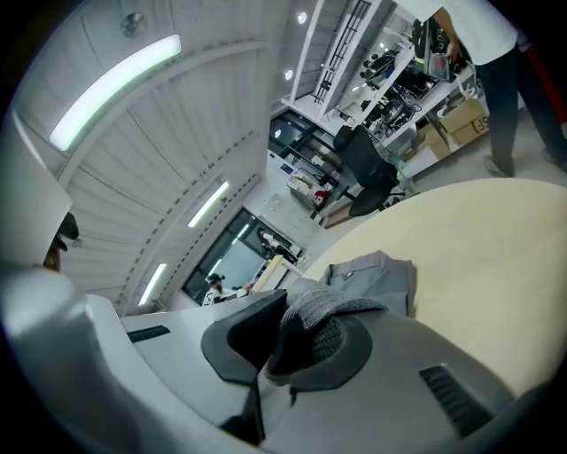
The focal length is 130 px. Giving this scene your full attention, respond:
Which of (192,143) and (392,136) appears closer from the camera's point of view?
(392,136)

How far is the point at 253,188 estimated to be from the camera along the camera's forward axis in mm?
4447

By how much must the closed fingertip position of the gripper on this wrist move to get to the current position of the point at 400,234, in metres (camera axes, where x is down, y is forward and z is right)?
(-0.033, 0.153, 0.259)

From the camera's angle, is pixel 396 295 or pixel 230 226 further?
pixel 230 226

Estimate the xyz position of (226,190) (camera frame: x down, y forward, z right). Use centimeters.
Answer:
(-100.0, 347.8, -179.7)

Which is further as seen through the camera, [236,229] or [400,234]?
[236,229]

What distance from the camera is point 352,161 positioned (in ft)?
4.521

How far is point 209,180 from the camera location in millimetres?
2294

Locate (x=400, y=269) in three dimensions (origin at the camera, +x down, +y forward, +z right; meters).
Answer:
(0.077, 0.193, 0.196)

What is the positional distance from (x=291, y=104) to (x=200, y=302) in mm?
5579

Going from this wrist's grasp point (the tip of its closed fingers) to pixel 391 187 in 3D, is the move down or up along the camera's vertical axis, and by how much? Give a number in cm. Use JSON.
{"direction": "up", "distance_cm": 37.7}

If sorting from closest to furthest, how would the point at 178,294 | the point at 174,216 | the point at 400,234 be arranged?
the point at 400,234
the point at 174,216
the point at 178,294

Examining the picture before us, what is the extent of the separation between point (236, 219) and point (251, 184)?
1.299 m

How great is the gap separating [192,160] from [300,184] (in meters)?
3.296

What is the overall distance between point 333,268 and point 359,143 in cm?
136.0

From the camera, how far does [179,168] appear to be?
1.678 meters

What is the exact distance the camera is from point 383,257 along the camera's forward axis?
0.815 ft

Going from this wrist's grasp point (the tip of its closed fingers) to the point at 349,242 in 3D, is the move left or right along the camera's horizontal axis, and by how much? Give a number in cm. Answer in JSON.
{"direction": "right", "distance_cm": 21.8}

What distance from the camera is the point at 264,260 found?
14.181ft

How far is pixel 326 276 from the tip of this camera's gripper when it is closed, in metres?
0.323

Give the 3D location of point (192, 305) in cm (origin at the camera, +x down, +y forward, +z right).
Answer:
(257.4, 339.4, -316.5)

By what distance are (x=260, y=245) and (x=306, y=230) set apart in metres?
1.623

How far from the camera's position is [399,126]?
0.893 m

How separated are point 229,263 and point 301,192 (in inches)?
133.48

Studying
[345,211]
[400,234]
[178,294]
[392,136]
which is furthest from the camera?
[178,294]

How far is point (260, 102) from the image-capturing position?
196.5 centimetres

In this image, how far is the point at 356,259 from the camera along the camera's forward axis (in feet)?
1.070
